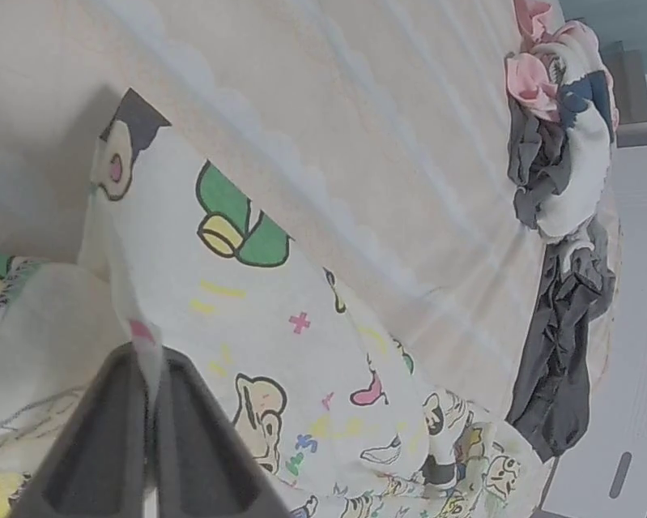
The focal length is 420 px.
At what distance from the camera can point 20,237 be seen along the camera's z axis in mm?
102

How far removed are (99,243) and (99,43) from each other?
0.225 feet

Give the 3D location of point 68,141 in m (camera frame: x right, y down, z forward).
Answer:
(-0.077, -0.034, 0.109)

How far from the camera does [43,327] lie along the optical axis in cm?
9.5

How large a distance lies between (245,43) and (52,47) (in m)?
0.09

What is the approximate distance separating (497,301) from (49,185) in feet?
1.53

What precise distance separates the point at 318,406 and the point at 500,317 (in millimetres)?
379

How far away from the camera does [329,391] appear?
18.3cm

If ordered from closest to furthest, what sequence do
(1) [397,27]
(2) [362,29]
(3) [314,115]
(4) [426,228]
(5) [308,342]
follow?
(5) [308,342], (3) [314,115], (2) [362,29], (1) [397,27], (4) [426,228]

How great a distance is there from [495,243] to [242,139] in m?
0.35

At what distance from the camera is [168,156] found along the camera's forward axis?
0.11 metres

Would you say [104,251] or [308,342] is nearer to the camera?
[104,251]

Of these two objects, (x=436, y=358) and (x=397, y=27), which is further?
(x=436, y=358)

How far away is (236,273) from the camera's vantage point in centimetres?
13.5

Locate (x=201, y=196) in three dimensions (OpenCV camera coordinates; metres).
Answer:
(-0.036, -0.018, 0.122)

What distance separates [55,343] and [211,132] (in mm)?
97

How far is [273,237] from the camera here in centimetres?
14.3

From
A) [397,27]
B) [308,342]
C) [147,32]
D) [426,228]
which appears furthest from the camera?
[426,228]

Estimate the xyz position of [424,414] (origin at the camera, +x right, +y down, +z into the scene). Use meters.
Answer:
(0.062, 0.091, 0.264)

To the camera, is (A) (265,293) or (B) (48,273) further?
(A) (265,293)

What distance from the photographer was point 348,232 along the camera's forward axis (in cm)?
23.6

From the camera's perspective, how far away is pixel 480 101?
1.329 ft

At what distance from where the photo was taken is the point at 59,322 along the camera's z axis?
3.84 inches
